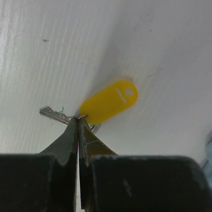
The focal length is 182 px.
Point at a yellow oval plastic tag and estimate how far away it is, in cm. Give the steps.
Pixel: (109, 101)
Endpoints: (86, 115), (135, 87)
Size in the image = √((135 - 86)² + (115 - 87)²) = 56 px
Physical size ≈ 4.5 cm
Depth = focal length × physical size / size in the image = 182 × 4.5 / 56 = 14.6 cm
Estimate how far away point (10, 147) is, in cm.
16.6
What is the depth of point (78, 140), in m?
0.105
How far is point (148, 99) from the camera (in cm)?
14.6
